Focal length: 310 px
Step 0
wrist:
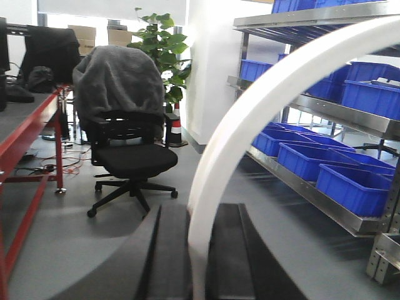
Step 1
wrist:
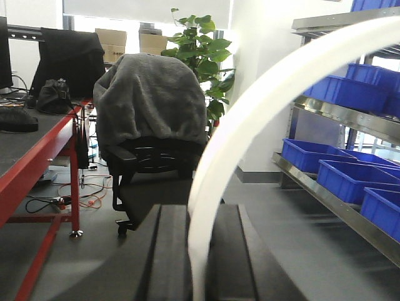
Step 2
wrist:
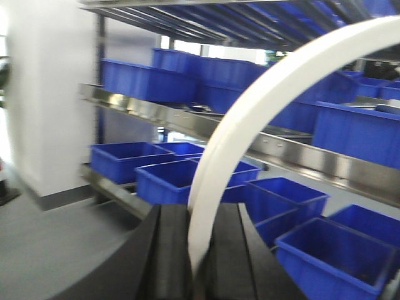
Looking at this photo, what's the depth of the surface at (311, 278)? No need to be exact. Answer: 1.1m
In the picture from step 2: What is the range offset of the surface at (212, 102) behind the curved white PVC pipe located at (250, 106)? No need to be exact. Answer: 1.5m
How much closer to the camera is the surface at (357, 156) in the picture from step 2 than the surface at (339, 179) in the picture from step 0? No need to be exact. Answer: 0.9m
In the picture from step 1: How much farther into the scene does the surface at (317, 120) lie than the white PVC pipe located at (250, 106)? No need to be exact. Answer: 2.6m
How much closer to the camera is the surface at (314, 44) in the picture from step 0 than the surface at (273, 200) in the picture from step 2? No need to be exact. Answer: 1.5m
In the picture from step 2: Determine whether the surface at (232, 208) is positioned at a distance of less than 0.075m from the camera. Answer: No
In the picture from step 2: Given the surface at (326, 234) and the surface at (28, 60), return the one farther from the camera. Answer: The surface at (28, 60)
